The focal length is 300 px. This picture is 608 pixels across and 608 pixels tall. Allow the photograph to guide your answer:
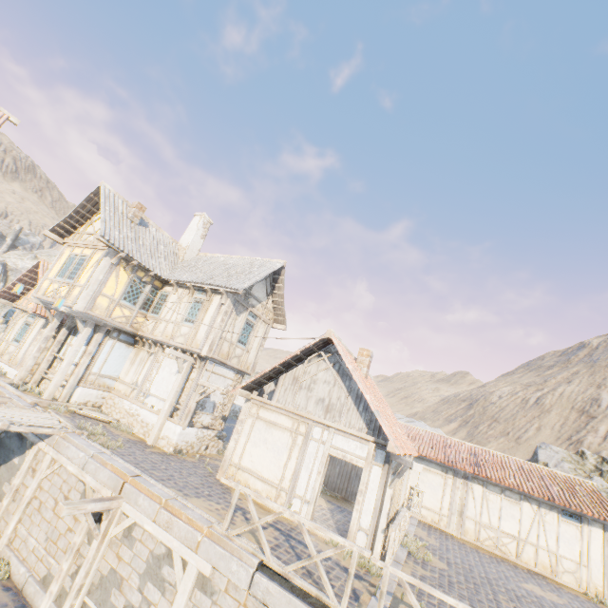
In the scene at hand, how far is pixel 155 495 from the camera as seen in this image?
7703mm

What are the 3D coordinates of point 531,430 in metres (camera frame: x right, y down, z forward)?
(35.46, 19.76, 47.38)

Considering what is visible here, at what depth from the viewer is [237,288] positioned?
43.7 ft

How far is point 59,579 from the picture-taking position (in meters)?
7.61

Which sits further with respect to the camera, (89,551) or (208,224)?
(208,224)

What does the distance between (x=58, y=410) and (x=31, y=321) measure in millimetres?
7829

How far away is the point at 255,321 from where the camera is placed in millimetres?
15945

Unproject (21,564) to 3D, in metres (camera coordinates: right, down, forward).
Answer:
(-7.66, 7.06, 8.23)

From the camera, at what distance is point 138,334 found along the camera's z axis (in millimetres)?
15297

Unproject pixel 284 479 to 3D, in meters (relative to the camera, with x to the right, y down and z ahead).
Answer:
(-0.65, 5.84, 10.12)

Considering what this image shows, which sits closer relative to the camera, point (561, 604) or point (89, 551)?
point (89, 551)

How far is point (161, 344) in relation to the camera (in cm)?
1467

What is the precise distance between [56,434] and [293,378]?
25.8 ft

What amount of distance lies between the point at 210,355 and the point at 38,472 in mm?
6414

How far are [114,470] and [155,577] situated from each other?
9.62ft

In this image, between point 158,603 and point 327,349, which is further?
point 327,349

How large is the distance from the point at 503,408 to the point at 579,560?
172ft

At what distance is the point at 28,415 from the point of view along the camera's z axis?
9.77 meters

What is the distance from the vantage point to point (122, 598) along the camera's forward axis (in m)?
6.95

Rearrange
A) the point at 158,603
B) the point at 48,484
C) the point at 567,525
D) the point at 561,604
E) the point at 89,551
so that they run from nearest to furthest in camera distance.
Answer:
the point at 158,603 → the point at 89,551 → the point at 48,484 → the point at 561,604 → the point at 567,525

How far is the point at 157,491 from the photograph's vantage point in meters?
7.85

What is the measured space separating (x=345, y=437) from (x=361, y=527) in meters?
2.42

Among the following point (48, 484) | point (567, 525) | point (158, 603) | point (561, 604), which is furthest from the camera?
point (567, 525)
